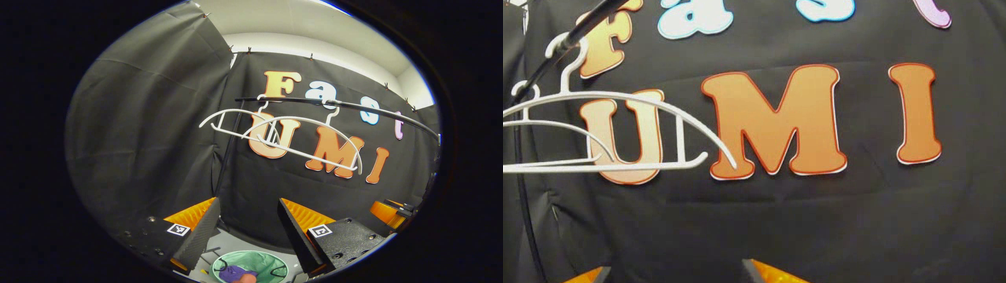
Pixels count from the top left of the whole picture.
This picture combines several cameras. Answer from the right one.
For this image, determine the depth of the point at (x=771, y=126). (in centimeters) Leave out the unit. 73.8
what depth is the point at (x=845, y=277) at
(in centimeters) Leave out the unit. 74.0
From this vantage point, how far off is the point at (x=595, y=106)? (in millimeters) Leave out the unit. 770
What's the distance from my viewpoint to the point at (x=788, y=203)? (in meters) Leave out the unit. 0.754
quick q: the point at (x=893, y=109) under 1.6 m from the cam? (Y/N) Y.
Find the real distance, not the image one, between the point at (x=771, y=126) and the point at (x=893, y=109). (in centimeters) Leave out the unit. 36.7
